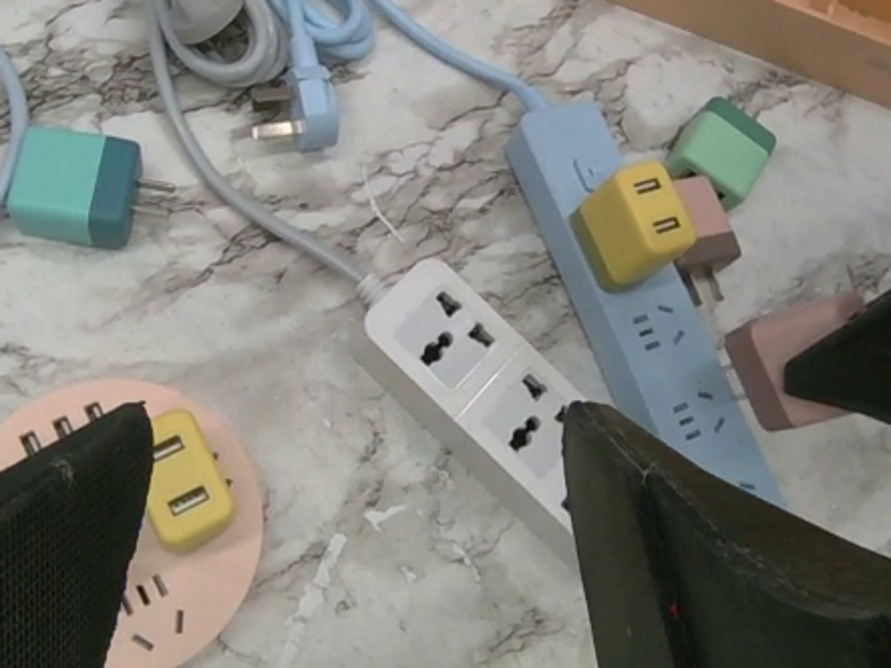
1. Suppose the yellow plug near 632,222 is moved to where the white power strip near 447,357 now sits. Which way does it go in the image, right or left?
left
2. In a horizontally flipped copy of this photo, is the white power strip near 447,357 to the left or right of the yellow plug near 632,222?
right
